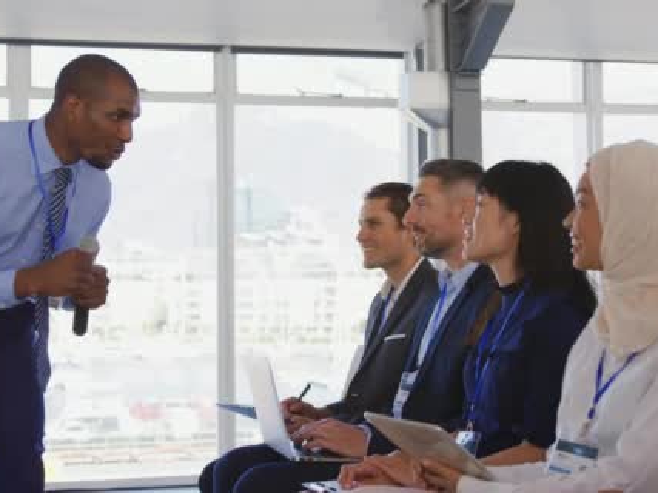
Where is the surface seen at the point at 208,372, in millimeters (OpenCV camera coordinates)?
(-789, 825, 7049)

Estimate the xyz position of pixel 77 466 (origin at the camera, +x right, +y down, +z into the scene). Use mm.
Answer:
(-1576, 1378, 6753)

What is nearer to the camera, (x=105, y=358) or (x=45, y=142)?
(x=45, y=142)

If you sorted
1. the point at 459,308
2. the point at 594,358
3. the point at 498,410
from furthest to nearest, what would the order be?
the point at 459,308, the point at 498,410, the point at 594,358

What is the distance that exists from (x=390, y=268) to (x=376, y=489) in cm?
170

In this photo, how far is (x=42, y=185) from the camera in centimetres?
265

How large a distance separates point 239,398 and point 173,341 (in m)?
0.58

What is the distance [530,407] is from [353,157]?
16.4 ft

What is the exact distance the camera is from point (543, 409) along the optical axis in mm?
2410

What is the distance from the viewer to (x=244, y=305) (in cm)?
713

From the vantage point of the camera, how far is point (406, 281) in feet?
12.1

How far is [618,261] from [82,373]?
5332 millimetres

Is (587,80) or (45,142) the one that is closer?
(45,142)

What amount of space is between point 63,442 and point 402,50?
337 centimetres

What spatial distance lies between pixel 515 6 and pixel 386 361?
2.83m

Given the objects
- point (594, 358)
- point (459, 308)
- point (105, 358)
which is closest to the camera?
point (594, 358)

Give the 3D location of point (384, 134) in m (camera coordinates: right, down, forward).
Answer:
(0.38, -0.77, 7.36)

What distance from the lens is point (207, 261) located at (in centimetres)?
708

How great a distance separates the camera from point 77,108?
2.66 meters

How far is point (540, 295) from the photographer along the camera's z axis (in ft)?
8.51

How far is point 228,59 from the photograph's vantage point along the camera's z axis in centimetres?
705

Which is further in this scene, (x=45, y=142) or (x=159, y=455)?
(x=159, y=455)

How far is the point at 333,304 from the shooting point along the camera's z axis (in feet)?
23.9
